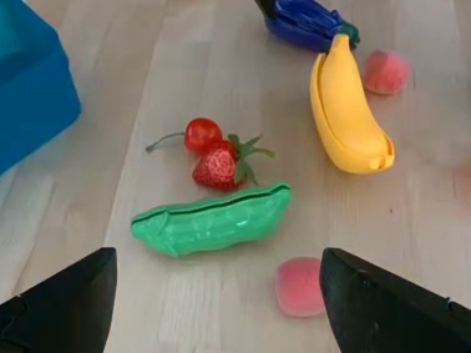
### If the banana and the green pea pod exchange spots in this image, where does the green pea pod sit relative to the banana, left or right?
(A) right
(B) left
A

### Which direction, right or left as seen by the camera, moves the green pea pod horizontally farther from the banana?
(A) right
(B) left
B

